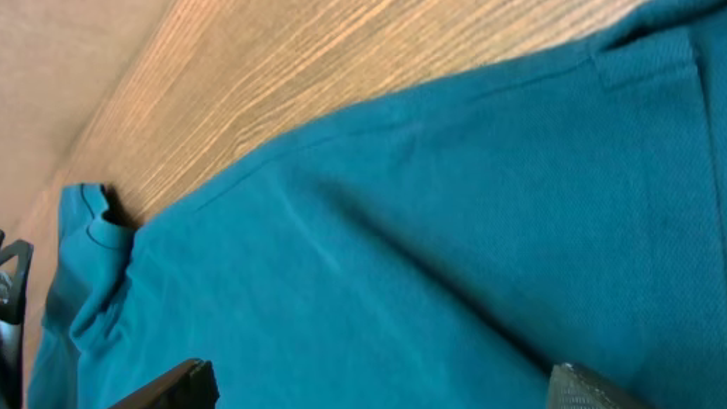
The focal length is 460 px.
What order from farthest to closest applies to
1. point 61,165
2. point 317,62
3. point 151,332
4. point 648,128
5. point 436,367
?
point 61,165 → point 151,332 → point 317,62 → point 436,367 → point 648,128

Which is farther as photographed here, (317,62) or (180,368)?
(317,62)

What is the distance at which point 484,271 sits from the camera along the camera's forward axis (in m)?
0.170

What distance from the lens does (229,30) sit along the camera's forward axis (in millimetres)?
325

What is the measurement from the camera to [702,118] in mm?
125

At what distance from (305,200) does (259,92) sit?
9.6cm

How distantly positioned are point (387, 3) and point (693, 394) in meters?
0.198

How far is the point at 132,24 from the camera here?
0.418 metres

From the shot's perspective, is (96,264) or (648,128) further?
(96,264)

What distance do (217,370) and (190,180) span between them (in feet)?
0.462

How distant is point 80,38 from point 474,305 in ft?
1.417

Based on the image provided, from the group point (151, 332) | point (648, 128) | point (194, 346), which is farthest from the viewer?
point (151, 332)

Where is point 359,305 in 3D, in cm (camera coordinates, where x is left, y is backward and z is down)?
(0.2, -21.5, 4.8)

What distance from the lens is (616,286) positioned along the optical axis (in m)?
0.139

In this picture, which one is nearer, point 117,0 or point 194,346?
point 194,346

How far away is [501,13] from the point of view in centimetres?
17.9

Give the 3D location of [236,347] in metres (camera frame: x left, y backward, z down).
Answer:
(0.078, -0.281, 0.088)

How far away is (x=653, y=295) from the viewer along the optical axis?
5.17 inches

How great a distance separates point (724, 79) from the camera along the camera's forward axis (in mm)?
124

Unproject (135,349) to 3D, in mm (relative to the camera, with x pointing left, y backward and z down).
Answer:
(190, -383, 121)

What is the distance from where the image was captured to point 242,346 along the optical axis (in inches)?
10.93

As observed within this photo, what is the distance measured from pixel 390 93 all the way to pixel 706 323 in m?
0.150

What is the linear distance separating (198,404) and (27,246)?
463mm
